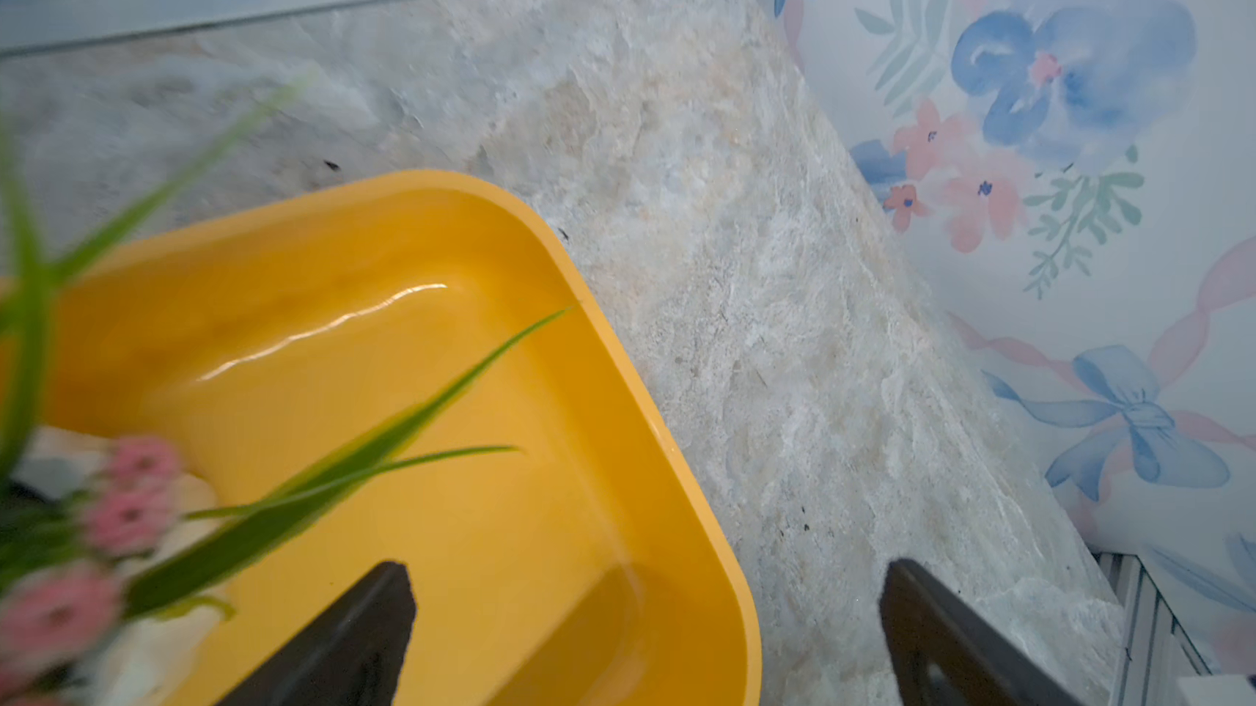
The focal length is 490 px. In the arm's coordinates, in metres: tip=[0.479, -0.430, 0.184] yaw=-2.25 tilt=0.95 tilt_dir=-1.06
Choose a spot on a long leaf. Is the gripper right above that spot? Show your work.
Long leaf: at (192, 171)
Where the gripper would land: (488, 542)
Offset right in the picture ≈ -0.143 m
Offset up in the picture ≈ 0.140 m
Picture right, in the arm's axes = (cos(yaw), sin(yaw)) = (cos(-2.25), sin(-2.25)) = (-0.628, -0.778)
Picture up, in the arm's axes = (-sin(yaw), cos(yaw)) = (0.778, -0.628)
Move = offset right * picture right + offset up * picture up = -0.143 * (-0.628, -0.778) + 0.140 * (0.778, -0.628) = (0.199, 0.023) m
Goal = tip + move = (0.479, -0.430) + (0.199, 0.023) = (0.678, -0.407) m
Distance to move = sqrt(0.199^2 + 0.023^2) = 0.200 m
Lined up (within 0.02 m)? 0.200 >= 0.02, so no
